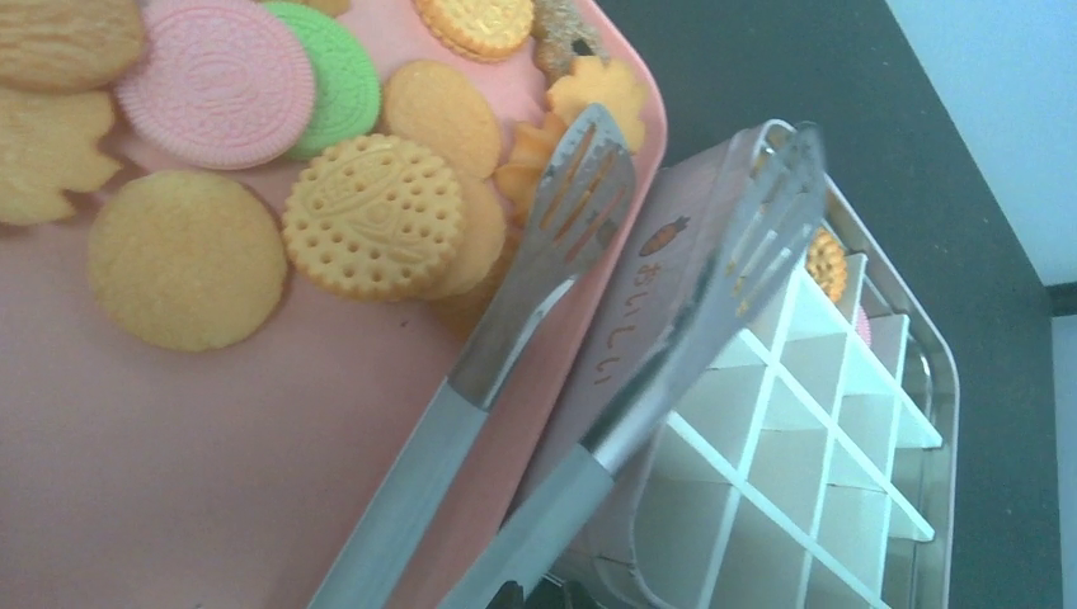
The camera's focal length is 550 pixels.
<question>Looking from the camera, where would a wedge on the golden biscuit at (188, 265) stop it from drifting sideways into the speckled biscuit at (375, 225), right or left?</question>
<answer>Right.</answer>
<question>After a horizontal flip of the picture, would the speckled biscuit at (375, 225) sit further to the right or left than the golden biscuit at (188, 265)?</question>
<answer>Left.</answer>
